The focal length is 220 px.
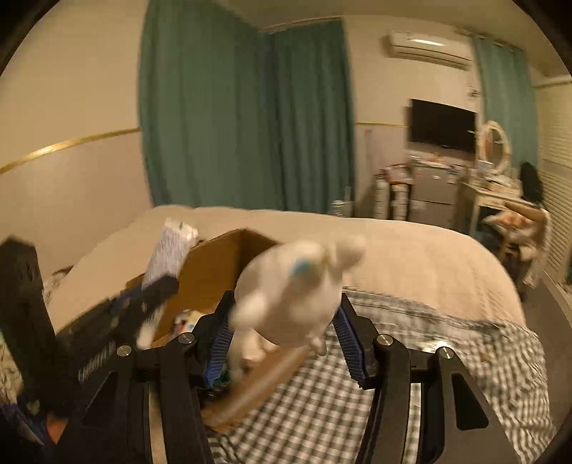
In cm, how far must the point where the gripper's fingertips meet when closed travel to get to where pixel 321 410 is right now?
25.3

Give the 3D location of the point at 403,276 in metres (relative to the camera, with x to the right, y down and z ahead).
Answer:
(0.265, 0.084, 0.443)

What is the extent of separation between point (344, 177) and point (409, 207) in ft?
2.526

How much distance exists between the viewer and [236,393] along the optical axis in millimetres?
178

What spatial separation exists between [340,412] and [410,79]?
2415 millimetres

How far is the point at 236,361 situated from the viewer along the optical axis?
243mm

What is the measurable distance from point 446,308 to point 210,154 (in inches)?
60.06

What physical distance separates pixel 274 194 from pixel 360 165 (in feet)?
3.261

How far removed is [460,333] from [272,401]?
1.230 feet

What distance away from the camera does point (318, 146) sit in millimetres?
2134

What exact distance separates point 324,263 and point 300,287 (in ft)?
0.046

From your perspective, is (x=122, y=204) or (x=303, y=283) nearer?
(x=303, y=283)

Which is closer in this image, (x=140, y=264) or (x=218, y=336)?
(x=218, y=336)

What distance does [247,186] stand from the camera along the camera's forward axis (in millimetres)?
1931

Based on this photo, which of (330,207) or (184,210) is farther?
(330,207)

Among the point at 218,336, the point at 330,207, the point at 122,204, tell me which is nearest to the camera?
the point at 218,336

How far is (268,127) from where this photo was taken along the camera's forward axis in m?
2.133

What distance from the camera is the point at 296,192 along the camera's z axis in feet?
8.027

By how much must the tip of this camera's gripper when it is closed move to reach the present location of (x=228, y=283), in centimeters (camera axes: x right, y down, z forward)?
(-12.2, 5.9, 32.4)

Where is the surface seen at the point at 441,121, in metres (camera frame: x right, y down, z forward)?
(1.454, -1.098, 1.457)

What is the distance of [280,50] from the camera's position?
5.781 feet

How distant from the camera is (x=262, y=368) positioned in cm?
20.2

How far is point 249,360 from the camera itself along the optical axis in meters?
0.241

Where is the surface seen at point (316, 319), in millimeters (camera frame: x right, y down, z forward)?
(14, 37, 95)

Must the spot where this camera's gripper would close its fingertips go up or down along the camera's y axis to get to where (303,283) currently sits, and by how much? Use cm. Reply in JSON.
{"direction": "up", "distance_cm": 1.9}

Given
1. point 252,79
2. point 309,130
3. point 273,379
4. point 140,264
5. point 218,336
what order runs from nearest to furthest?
point 218,336 < point 273,379 < point 140,264 < point 252,79 < point 309,130

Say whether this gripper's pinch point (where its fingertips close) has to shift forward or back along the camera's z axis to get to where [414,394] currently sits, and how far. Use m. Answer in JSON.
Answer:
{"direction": "forward", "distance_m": 0.069}
